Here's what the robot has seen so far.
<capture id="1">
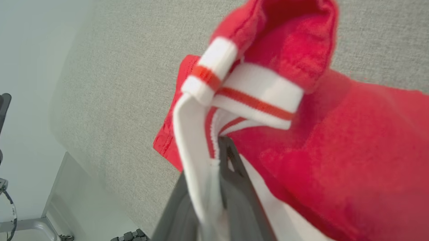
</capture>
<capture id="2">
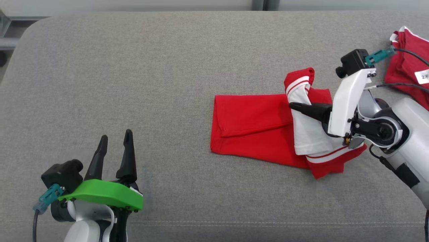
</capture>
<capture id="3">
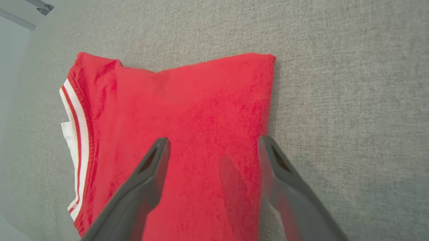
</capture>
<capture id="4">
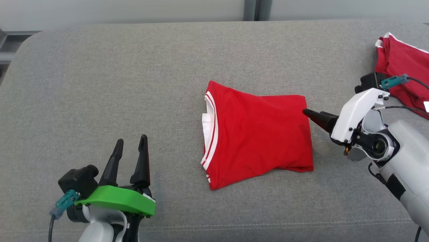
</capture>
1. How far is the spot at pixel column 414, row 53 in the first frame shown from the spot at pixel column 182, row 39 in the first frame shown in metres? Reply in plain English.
It's about 0.217m.
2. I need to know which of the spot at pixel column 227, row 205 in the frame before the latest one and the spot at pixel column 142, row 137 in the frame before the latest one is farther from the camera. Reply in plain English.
Farther: the spot at pixel column 142, row 137 in the frame before the latest one
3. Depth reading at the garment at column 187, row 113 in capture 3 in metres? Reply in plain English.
0.165m or so.
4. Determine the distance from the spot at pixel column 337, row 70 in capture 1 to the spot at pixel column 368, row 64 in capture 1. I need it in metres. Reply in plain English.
approx 0.020m
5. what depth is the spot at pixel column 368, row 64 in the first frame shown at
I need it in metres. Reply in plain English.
Depth: 0.166m.
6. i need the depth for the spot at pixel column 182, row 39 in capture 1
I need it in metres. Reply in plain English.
Close to 0.270m.
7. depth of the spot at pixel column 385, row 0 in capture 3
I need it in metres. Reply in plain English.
The camera is 0.139m from the spot at pixel column 385, row 0 in capture 3.
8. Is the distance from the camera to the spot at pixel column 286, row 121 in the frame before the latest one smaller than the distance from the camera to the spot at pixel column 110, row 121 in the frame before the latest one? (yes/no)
Yes
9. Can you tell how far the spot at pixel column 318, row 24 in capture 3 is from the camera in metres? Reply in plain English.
Roughly 0.155m.
